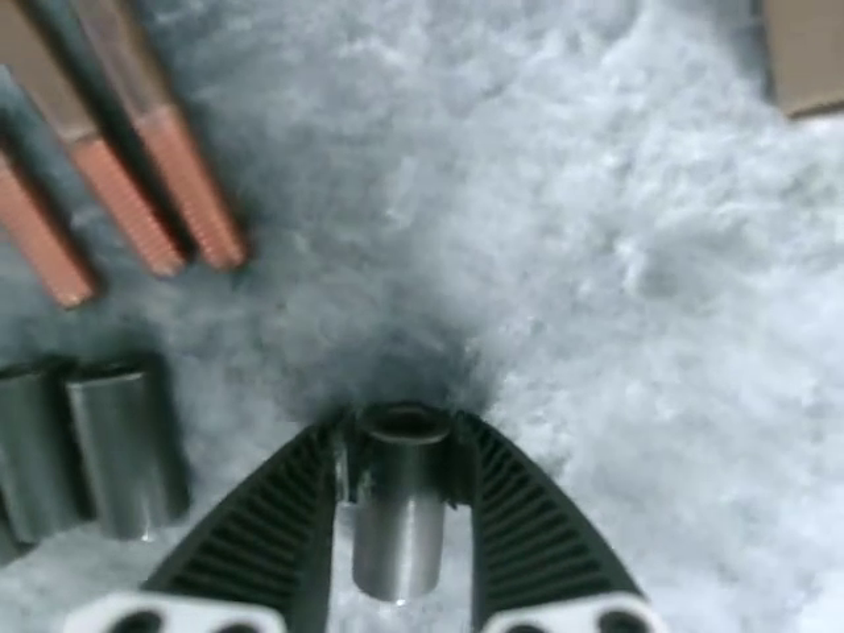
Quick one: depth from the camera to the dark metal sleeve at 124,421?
121 mm
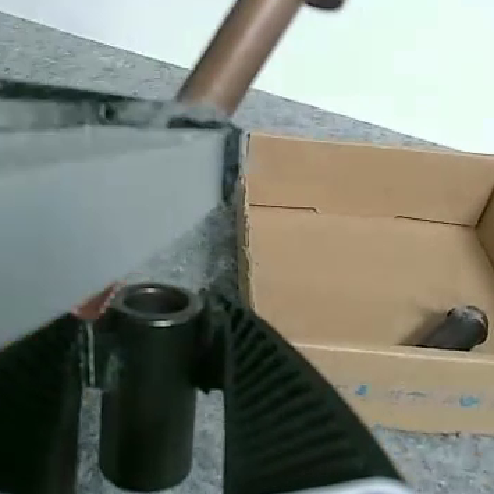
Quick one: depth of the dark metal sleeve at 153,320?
109 mm
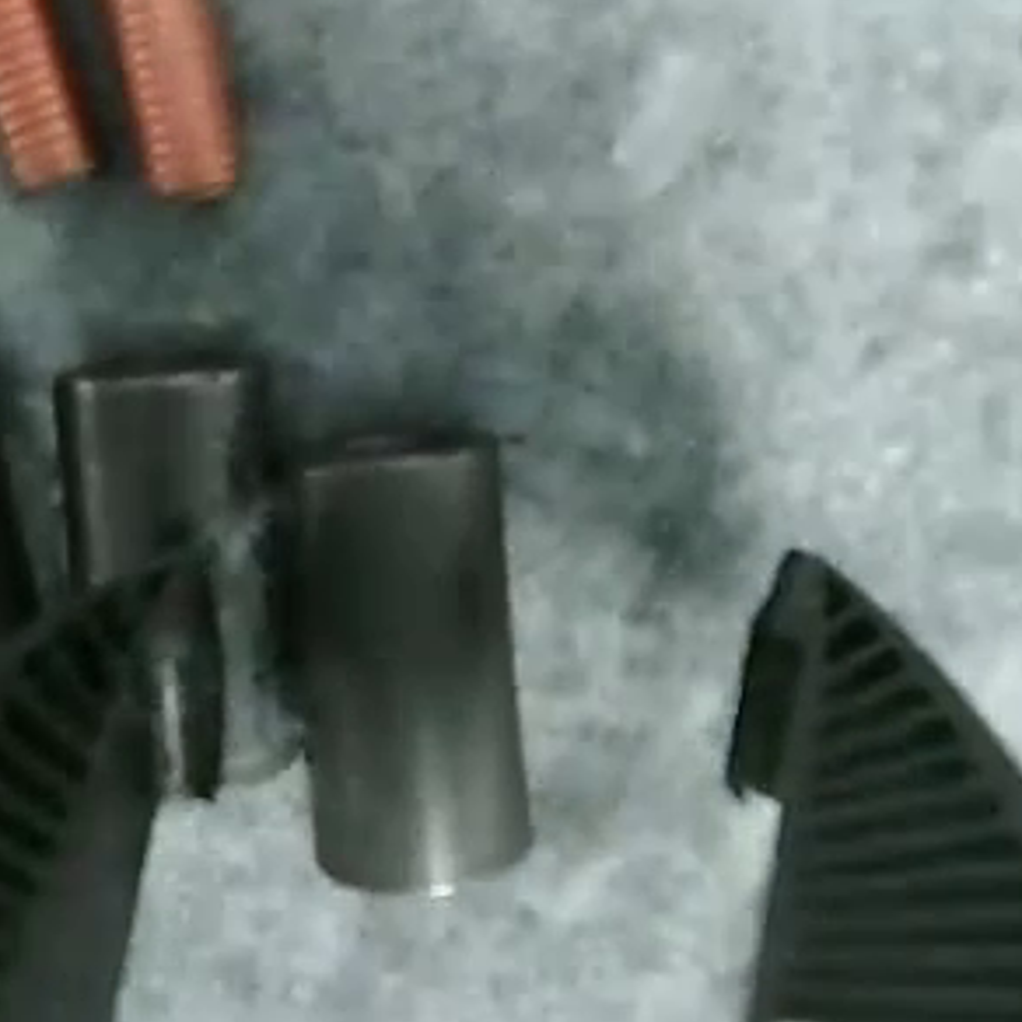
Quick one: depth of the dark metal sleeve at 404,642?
123 mm
